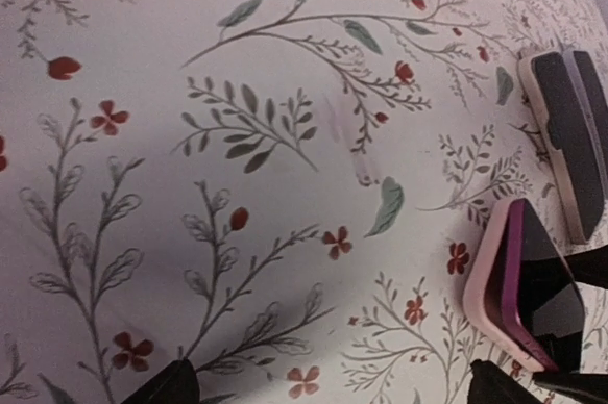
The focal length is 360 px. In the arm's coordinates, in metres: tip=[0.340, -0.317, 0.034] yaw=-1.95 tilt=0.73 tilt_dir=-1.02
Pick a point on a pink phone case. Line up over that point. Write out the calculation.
Pink phone case: pixel (483, 292)
Where the gripper would land: (292, 356)
Gap right in the picture ≈ 0.080 m
Gap up in the picture ≈ 0.019 m
Picture right, in the arm's axes = (cos(yaw), sin(yaw)) = (cos(-1.95), sin(-1.95)) = (-0.370, -0.929)
Picture up, in the arm's axes = (-sin(yaw), cos(yaw)) = (0.929, -0.370)
Move = gap right * picture right + gap up * picture up = 0.080 * (-0.370, -0.929) + 0.019 * (0.929, -0.370) = (-0.012, -0.081) m
Goal = tip + move = (0.340, -0.317) + (-0.012, -0.081) = (0.328, -0.398) m
Distance to move = sqrt((-0.012)^2 + (-0.081)^2) = 0.082 m
Lined up already (within 0.02 m)? 0.082 >= 0.02, so no
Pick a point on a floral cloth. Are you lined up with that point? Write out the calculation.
Floral cloth: pixel (261, 154)
Where the gripper would land: (292, 356)
Gap right in the picture ≈ -0.013 m
Gap up in the picture ≈ 0.072 m
Picture right, in the arm's axes = (cos(yaw), sin(yaw)) = (cos(-1.95), sin(-1.95)) = (-0.370, -0.929)
Picture up, in the arm's axes = (-sin(yaw), cos(yaw)) = (0.929, -0.370)
Move = gap right * picture right + gap up * picture up = -0.013 * (-0.370, -0.929) + 0.072 * (0.929, -0.370) = (0.072, -0.015) m
Goal = tip + move = (0.340, -0.317) + (0.072, -0.015) = (0.412, -0.332) m
Distance to move = sqrt(0.072^2 + (-0.015)^2) = 0.074 m
Lined up (within 0.02 m)? 0.074 >= 0.02, so no
